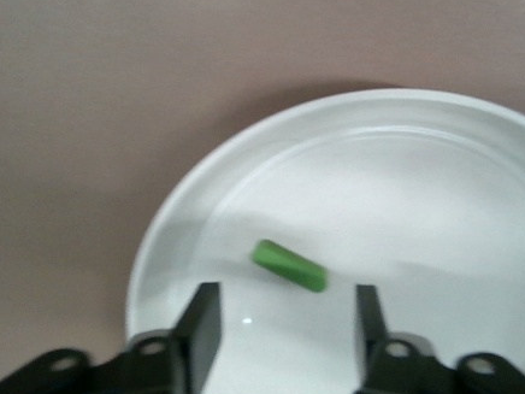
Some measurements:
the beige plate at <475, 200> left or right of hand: right
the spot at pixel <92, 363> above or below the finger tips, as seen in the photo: below
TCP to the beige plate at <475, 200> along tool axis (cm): 2.3
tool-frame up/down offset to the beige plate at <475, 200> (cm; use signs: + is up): 3.4
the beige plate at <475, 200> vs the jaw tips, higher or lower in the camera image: higher
